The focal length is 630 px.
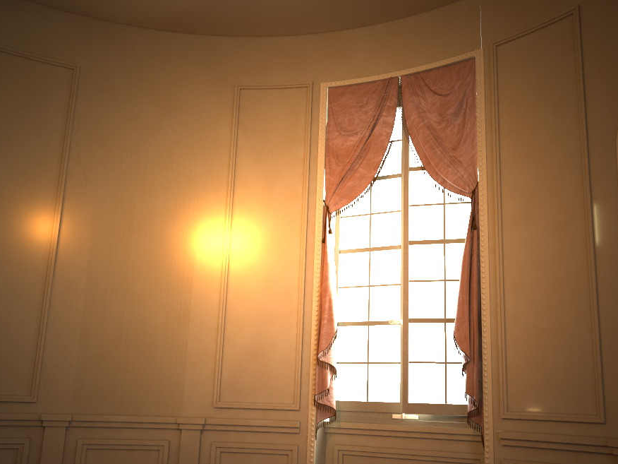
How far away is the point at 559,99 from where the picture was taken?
14.3 ft

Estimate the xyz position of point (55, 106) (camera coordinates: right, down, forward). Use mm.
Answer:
(-2116, -1045, 5355)

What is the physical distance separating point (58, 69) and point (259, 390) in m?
3.18

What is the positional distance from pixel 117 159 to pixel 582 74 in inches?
146

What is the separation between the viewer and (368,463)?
479 centimetres

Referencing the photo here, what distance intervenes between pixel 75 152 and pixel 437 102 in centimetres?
302

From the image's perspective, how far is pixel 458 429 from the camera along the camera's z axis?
449cm

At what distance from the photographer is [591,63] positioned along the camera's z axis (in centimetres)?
420

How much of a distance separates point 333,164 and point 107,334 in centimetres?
231

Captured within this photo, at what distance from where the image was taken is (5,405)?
4700mm

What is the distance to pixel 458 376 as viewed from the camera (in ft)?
15.1

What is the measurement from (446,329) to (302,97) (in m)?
2.38

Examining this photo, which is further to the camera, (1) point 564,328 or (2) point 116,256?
(2) point 116,256

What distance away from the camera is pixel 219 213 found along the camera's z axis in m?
5.38

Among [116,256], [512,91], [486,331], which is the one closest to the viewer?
[486,331]

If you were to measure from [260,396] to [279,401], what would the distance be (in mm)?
155

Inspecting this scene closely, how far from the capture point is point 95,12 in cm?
557

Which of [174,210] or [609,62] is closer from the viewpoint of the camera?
[609,62]

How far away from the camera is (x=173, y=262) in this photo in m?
5.26

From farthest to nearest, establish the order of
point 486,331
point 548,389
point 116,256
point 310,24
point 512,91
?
point 310,24
point 116,256
point 512,91
point 486,331
point 548,389

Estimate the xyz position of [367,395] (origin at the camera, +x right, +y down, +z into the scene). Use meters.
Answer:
(0.46, 1.30, 4.93)

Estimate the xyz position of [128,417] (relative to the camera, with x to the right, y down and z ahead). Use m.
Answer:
(-1.41, 1.45, 4.87)
